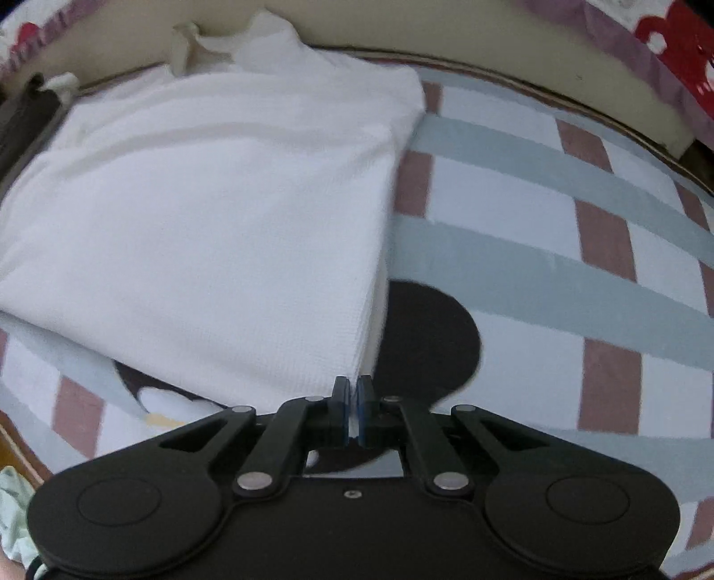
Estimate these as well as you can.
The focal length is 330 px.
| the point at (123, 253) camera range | 22 centimeters |
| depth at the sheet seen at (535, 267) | 22 centimeters |
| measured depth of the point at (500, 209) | 24 centimeters |
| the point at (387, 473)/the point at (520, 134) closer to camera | The point at (387, 473) |
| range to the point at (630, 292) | 21 centimeters |
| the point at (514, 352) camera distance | 20 centimeters |
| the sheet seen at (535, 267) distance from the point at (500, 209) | 5 centimeters |
